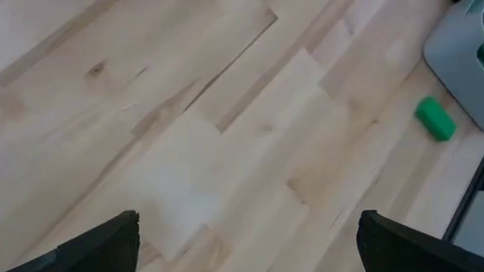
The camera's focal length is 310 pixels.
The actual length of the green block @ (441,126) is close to 6 cm.
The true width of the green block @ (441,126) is 3 cm.
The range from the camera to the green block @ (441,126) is 42 cm.
